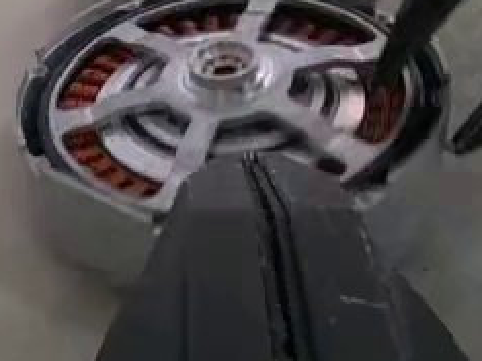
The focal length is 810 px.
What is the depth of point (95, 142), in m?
0.170
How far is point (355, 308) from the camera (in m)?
0.066
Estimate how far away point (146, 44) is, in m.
0.190
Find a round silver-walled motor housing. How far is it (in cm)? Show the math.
Position in the image: (228, 76)
Edges: (21, 142), (449, 109)
Span in pixels = √((449 - 21)² + (142 - 109)²) = 429 px
Physical span ≈ 8.9 cm
Distance from the camera = focal length · physical span / span in pixels = 810 · 8.9 / 429 = 16.8 cm
